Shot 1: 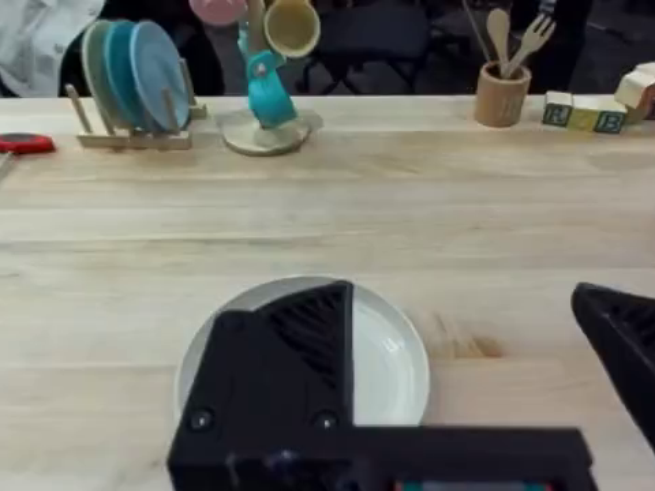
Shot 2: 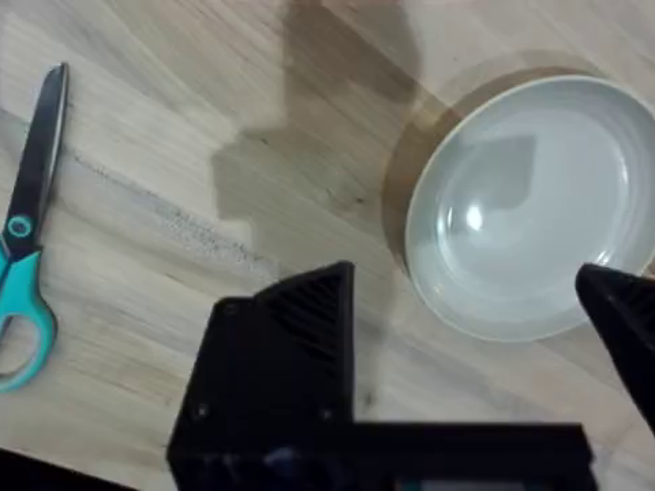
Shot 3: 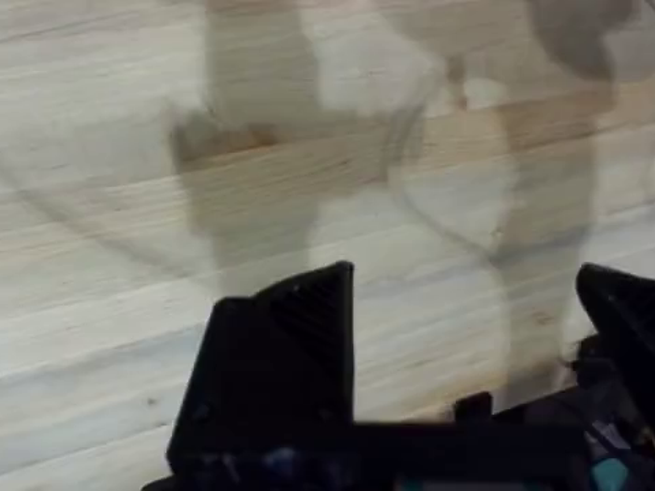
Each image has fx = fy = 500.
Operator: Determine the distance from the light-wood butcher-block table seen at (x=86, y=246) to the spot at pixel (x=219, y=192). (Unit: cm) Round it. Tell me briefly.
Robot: The distance is about 10 centimetres.
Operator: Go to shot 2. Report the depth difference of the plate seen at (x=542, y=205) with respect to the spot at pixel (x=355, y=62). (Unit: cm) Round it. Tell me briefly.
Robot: 5 centimetres more distance.
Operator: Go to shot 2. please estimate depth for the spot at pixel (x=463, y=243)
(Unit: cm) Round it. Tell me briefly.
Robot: That's 33 centimetres.
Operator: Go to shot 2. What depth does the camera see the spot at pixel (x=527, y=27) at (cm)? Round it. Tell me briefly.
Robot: It's about 28 centimetres away.
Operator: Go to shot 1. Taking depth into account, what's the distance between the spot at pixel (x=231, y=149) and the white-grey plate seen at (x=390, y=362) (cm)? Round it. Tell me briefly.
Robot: Somewhere around 34 centimetres.
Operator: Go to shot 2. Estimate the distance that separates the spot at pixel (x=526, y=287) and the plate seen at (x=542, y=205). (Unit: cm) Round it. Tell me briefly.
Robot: Just about 6 centimetres.
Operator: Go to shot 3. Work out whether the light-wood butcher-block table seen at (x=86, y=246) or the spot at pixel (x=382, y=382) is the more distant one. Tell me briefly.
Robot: The spot at pixel (x=382, y=382), by depth.
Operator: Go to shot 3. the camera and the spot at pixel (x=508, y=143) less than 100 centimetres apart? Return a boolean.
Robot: True
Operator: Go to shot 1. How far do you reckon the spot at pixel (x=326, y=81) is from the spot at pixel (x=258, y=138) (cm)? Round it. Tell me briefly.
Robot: About 176 centimetres apart.
